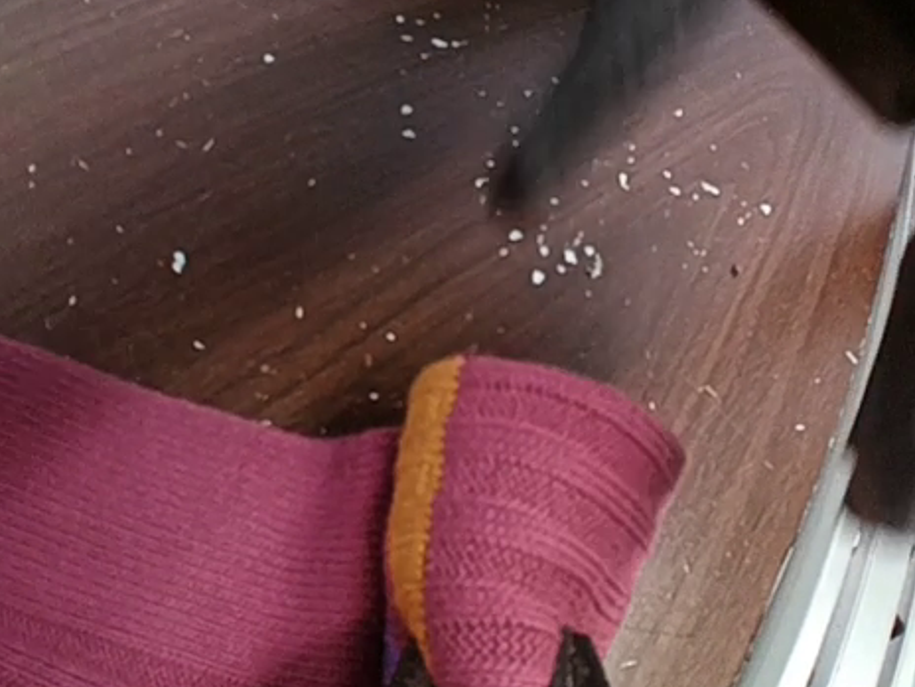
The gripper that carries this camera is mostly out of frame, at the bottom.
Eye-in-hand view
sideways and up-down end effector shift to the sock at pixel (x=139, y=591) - Left by 5.6 centimetres, up by 1.2 centimetres.
